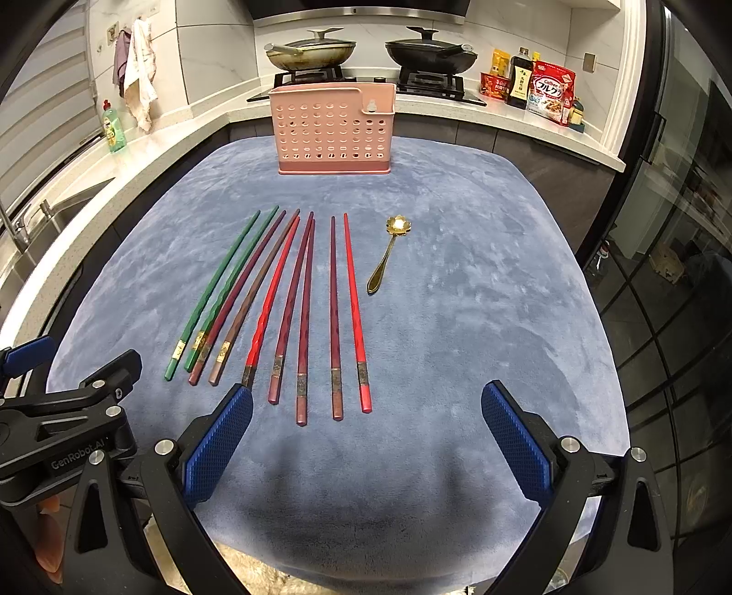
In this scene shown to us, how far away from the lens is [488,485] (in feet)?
0.53

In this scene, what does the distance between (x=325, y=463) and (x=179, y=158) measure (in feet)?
2.23

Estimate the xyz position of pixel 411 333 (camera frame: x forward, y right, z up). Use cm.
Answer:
(23.9, 3.7, -2.2)

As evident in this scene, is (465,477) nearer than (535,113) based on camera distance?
Yes

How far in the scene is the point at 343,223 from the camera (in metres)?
0.33

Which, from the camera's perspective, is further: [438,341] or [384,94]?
[384,94]

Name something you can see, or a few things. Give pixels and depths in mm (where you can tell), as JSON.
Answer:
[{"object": "pink perforated utensil holder", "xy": [334, 133], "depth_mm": 359}, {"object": "gold spoon", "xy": [386, 256], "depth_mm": 295}, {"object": "blue-grey cloth", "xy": [480, 321], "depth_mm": 248}, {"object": "stove", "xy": [379, 80]}]

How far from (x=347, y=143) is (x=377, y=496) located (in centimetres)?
43.0

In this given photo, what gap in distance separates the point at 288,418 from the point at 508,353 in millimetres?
191

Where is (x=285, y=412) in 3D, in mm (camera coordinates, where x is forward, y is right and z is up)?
(194, -61, -77)

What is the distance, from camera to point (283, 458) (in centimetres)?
17.3

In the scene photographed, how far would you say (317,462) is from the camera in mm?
173

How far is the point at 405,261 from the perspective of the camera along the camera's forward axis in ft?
0.96

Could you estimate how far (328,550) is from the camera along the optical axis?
134mm

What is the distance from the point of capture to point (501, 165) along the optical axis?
48.2 centimetres

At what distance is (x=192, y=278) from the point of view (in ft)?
0.89

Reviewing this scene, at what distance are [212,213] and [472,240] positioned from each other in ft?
1.15

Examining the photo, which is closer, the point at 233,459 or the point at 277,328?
the point at 233,459
